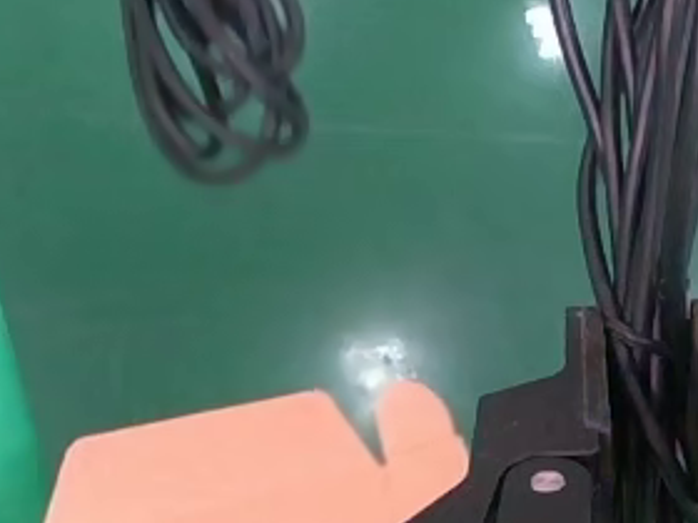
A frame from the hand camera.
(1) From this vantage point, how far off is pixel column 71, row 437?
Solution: approx. 59.9 centimeters
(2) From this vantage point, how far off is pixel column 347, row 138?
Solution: approx. 82.2 centimeters
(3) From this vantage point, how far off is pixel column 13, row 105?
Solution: approx. 70.1 centimeters
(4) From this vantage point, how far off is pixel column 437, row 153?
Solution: approx. 86.0 centimeters
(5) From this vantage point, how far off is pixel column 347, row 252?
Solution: approx. 75.9 centimeters
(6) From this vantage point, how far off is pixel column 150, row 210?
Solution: approx. 70.3 centimeters
